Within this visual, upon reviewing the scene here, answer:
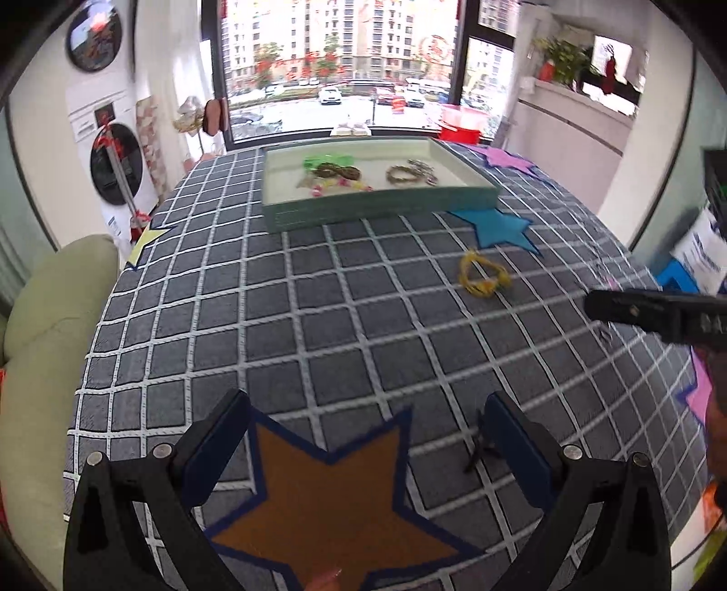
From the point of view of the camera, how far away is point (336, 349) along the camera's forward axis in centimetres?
15.1

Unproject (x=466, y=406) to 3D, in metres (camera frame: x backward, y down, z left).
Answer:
(-0.133, 0.049, -0.052)

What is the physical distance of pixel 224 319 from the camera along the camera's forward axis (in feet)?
0.52

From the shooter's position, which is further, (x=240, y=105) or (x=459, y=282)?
(x=240, y=105)

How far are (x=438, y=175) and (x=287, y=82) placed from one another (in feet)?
6.31

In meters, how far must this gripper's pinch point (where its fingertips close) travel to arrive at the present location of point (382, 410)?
0.02

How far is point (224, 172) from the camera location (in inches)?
11.79

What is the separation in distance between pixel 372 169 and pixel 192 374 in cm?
27.7

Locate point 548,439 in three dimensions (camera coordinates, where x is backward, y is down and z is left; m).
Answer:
(-0.067, 0.040, -0.057)

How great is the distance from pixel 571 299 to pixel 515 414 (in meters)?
0.16

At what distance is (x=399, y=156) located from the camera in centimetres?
34.2

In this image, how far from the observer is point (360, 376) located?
0.14 meters

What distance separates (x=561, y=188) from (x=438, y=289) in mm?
361

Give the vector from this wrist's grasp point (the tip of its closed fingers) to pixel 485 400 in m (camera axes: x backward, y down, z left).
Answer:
(-0.005, 0.013, -0.064)

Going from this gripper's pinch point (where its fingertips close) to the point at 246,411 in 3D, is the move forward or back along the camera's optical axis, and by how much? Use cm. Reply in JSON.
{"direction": "back", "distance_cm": 3.1}

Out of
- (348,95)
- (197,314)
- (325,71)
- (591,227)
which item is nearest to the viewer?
(197,314)

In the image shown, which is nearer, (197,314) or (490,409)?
(490,409)

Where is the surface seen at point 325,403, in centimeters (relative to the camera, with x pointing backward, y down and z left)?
(-13.2, 4.5, 2.0)

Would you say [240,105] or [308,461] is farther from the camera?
[240,105]

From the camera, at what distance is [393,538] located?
3.62 inches

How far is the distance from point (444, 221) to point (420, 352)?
0.14 meters

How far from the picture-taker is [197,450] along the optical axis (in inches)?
2.54

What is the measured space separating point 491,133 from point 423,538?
8.040 feet

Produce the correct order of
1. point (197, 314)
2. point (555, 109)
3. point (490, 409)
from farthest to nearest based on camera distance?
point (555, 109)
point (197, 314)
point (490, 409)

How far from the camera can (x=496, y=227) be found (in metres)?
0.24

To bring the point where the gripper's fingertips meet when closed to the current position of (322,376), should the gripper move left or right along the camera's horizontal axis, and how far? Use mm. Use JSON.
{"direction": "left", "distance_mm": 22}

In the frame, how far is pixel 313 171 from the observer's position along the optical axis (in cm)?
28.3
